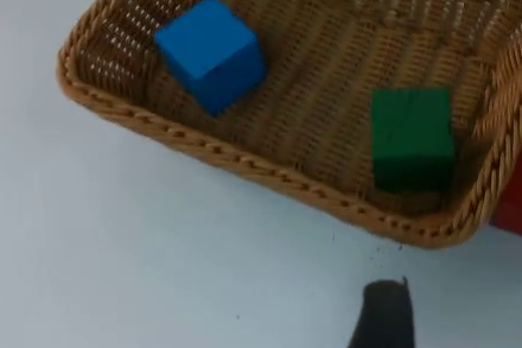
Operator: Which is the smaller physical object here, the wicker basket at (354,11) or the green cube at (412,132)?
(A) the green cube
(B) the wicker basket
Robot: (A) the green cube
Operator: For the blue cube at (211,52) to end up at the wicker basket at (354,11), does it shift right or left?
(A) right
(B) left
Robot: (A) right
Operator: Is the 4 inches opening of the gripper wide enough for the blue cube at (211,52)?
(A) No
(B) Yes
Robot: (B) Yes
